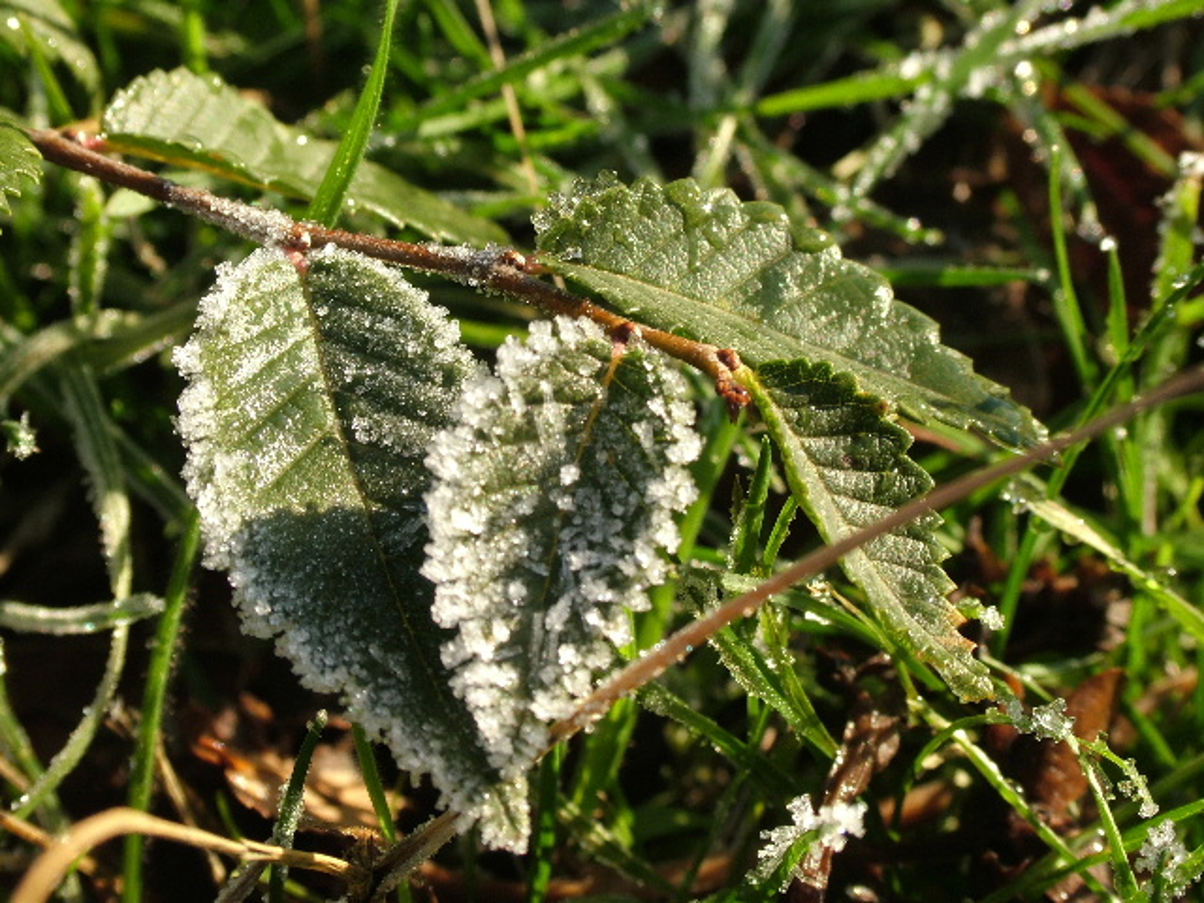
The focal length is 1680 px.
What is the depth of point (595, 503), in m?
0.117
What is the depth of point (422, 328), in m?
0.124
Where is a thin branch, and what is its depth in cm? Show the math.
Location: (407, 254)
Edges: (29, 136), (734, 362)
Size in the image = sqrt((734 - 29)^2 + (362 - 136)^2) = 740 px
Actual size ≈ 5.7 cm
Depth = focal length * actual size / size in the image = 1680 * 5.7 / 740 = 12.9 cm
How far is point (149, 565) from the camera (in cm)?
16.3
